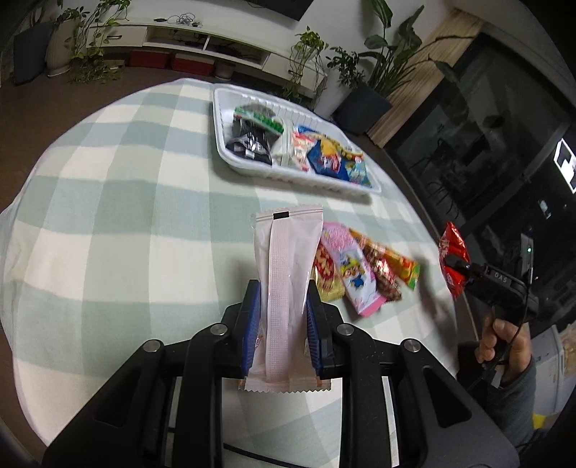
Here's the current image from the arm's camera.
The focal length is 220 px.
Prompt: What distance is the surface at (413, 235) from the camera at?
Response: Its depth is about 15.1 inches.

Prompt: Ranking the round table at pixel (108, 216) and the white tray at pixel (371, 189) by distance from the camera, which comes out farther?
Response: The white tray.

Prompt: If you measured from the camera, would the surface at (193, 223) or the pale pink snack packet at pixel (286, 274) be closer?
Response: The pale pink snack packet at pixel (286, 274).

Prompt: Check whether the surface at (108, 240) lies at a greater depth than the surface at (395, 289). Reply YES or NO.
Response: NO

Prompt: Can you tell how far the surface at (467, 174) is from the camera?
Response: Its depth is about 72.1 inches.

